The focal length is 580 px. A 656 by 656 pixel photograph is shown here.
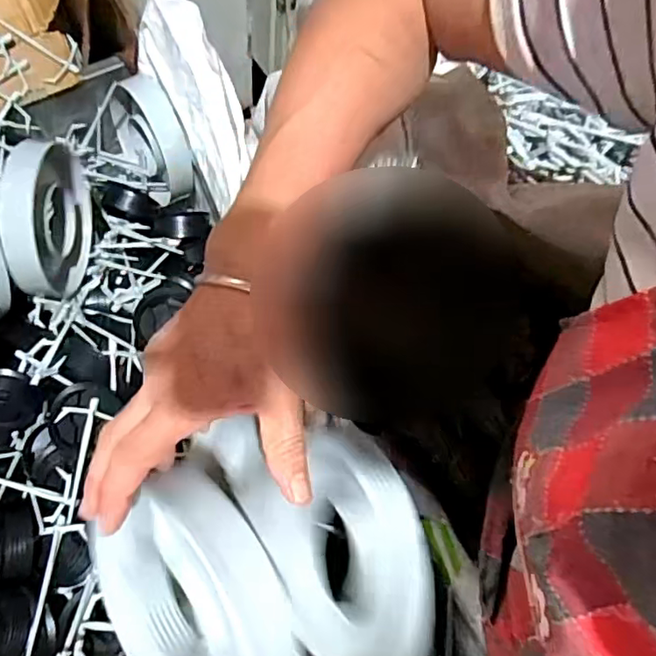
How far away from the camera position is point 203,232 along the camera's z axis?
2.390 ft

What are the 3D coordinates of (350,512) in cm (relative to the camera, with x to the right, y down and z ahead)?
(1.2, 12.7, 39.5)

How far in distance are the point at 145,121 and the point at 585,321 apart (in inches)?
23.13

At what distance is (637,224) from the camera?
25.5 cm

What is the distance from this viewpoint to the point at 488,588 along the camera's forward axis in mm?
373

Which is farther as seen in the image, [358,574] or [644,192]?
[358,574]

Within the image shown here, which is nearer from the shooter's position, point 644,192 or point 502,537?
point 644,192

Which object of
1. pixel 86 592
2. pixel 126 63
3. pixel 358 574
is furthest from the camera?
pixel 126 63

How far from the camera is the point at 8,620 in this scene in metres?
0.455

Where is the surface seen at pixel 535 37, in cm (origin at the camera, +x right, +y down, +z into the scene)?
(8.3, -12.1, 26.7)

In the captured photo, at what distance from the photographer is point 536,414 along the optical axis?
0.309 meters

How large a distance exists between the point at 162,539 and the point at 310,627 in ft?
0.364

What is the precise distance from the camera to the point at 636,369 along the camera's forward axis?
247mm

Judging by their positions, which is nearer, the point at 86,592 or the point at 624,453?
the point at 624,453

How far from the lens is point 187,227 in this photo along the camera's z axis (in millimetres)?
713

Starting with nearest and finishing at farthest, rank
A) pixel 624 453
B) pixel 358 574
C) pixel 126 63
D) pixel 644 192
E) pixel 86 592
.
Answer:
pixel 624 453 < pixel 644 192 < pixel 358 574 < pixel 86 592 < pixel 126 63

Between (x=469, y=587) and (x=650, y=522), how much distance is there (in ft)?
1.115

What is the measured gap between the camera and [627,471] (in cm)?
20.8

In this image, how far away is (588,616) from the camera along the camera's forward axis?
232mm

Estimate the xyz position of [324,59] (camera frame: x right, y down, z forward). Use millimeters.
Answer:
(-5, -141, 315)

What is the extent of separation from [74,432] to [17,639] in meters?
0.196

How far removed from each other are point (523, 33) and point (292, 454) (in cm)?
21.5

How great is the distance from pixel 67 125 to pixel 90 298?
0.892 ft
